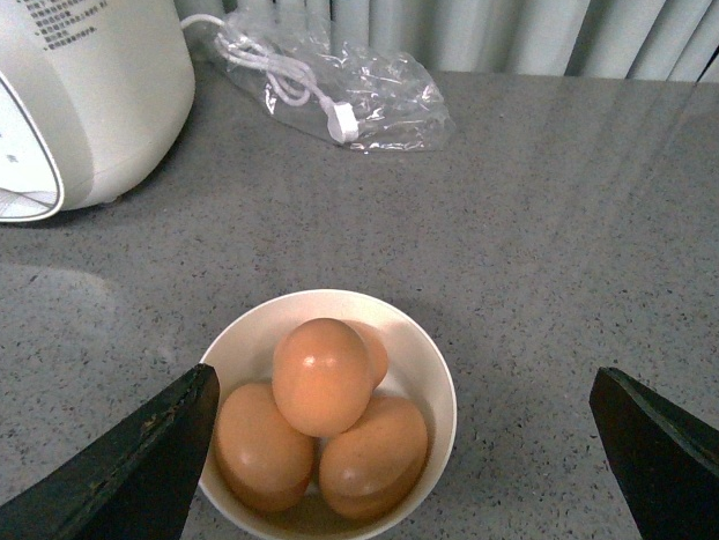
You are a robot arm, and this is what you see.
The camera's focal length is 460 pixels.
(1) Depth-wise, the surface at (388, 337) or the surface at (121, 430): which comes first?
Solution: surface at (121, 430)
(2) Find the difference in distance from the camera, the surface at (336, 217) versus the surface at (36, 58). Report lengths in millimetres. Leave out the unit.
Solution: 105
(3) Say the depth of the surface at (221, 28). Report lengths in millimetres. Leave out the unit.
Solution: 447
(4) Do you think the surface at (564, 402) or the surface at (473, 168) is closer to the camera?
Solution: surface at (564, 402)
